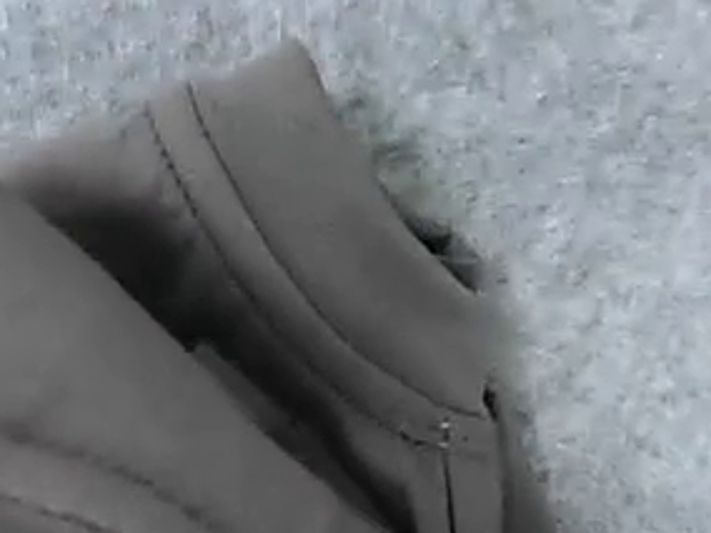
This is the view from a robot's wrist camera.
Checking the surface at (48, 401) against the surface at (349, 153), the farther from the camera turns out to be the surface at (349, 153).
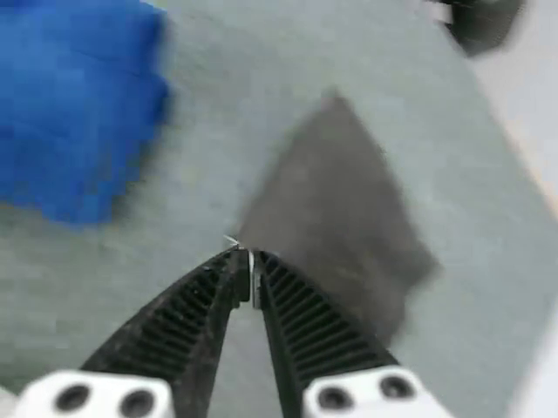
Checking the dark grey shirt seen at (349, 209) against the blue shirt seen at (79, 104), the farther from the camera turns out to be the dark grey shirt.
